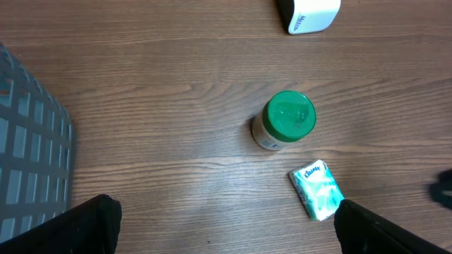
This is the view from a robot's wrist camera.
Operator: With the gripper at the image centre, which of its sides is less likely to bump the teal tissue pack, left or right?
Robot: Left.
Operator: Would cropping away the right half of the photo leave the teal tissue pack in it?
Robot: No.
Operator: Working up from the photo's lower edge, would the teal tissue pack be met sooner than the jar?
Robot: Yes.
